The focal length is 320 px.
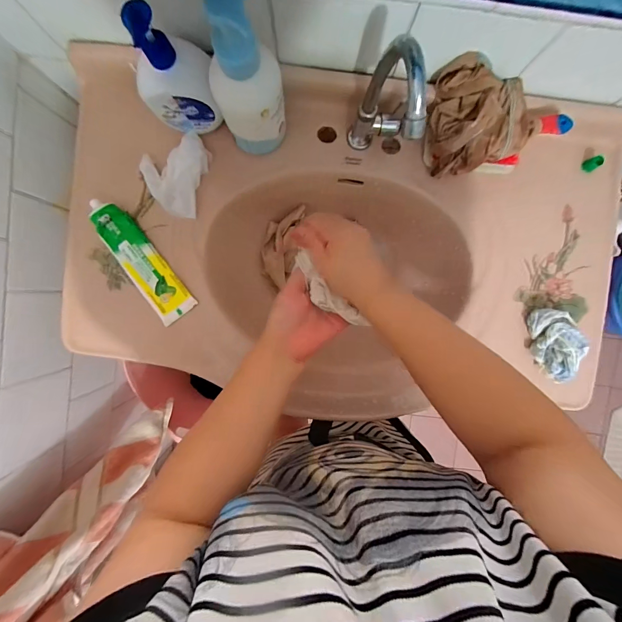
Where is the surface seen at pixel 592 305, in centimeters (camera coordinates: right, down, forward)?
(41.5, -0.7, 46.7)

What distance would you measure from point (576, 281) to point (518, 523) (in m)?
0.40

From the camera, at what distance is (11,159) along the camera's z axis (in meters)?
0.46

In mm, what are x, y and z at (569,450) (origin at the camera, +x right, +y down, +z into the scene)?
(194, 104, 236)

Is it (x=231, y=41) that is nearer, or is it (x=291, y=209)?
(x=231, y=41)

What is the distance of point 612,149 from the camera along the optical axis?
1.487 feet

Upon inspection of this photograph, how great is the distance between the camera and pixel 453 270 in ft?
1.61

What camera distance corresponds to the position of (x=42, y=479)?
0.58 m

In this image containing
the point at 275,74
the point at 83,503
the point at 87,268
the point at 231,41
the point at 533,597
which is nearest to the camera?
the point at 533,597

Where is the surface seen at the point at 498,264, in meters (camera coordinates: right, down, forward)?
(0.275, -0.068, 0.463)

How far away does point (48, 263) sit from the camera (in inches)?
21.37

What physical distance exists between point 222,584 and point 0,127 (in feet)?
2.06

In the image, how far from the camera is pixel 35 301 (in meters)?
0.53

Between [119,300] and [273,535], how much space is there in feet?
1.32

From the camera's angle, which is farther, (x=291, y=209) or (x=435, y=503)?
(x=291, y=209)

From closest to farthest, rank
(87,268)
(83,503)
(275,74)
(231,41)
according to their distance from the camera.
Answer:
(231,41) → (275,74) → (87,268) → (83,503)

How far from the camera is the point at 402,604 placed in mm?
180

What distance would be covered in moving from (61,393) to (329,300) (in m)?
0.58

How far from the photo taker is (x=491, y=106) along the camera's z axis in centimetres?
38.7

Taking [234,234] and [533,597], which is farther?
[234,234]

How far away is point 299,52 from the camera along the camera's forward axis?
1.319 feet

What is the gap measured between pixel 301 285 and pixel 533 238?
0.36 meters

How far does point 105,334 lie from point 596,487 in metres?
0.57
